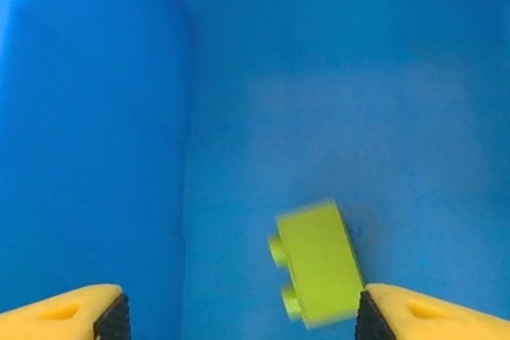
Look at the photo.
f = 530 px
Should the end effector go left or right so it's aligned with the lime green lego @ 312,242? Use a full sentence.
Horizontally, the lime green lego @ 312,242 is offset from the gripper to the right.
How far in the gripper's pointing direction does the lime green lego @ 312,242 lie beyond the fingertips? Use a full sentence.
Depth-wise, along the approach, the lime green lego @ 312,242 lies in front of the fingers by 55 mm.
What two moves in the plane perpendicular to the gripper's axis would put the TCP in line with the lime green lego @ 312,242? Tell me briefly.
It's 21 mm to the right and 32 mm down.
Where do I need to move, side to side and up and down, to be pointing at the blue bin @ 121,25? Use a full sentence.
Getting the TCP in line with the blue bin takes 37 mm to the left and 24 mm up.
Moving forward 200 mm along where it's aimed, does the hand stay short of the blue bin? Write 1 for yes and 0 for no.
0
